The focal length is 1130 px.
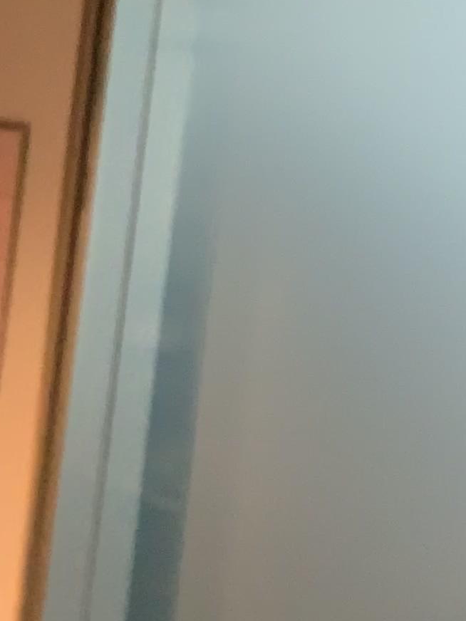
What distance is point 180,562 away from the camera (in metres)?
0.89

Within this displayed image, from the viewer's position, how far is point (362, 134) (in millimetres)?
760

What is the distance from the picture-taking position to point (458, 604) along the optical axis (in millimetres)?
724

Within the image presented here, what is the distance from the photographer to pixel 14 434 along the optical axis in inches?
33.9

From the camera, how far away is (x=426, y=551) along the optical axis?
29.0 inches

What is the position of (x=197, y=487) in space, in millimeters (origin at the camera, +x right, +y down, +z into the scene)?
(-28, 132, 879)

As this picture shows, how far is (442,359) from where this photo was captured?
72cm

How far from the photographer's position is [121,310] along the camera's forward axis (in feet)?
2.79

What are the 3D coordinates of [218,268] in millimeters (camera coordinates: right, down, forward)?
(-11, -32, 860)

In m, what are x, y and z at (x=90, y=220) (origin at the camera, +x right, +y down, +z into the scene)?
(-0.10, -0.06, 0.82)

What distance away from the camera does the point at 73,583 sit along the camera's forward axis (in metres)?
0.87

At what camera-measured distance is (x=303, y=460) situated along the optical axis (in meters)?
0.80
